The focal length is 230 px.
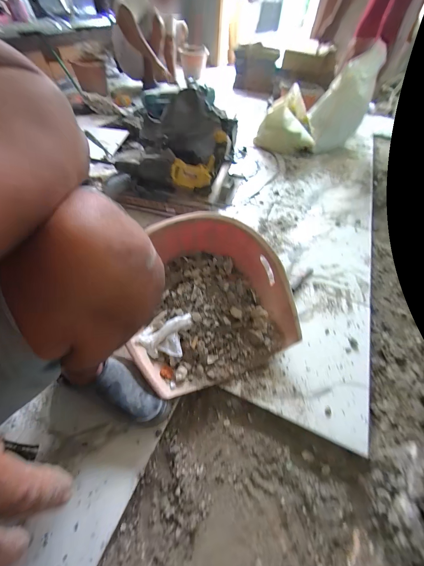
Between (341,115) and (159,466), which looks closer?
(159,466)

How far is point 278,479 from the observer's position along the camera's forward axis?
18.73 inches

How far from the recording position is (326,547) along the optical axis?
42.2cm

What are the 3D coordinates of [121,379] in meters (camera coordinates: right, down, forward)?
(-0.185, 0.198, 0.480)

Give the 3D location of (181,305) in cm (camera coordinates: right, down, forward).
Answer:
(-7.7, 5.8, 59.9)

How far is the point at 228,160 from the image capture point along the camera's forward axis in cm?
109.7

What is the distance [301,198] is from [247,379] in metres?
0.891

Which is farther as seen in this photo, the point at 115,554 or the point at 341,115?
the point at 341,115

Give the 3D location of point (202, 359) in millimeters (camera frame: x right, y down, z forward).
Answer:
(-22, 180, 557)

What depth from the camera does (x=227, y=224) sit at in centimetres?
62.2

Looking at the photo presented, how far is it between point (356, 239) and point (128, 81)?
2.504 m

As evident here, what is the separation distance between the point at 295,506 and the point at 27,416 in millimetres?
565

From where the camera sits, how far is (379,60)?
3.840ft

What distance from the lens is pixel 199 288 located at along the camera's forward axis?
61.9cm

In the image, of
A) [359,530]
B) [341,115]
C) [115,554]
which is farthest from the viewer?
[341,115]

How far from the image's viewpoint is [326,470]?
1.596 feet

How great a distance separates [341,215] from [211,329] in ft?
2.693

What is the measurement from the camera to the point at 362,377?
0.574 m

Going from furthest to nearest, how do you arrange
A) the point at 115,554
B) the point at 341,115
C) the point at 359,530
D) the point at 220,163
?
the point at 341,115, the point at 220,163, the point at 359,530, the point at 115,554

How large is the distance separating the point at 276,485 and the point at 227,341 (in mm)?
300

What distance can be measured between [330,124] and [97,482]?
6.219 feet

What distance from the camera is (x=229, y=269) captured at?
0.679 metres

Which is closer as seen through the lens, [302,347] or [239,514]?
[239,514]
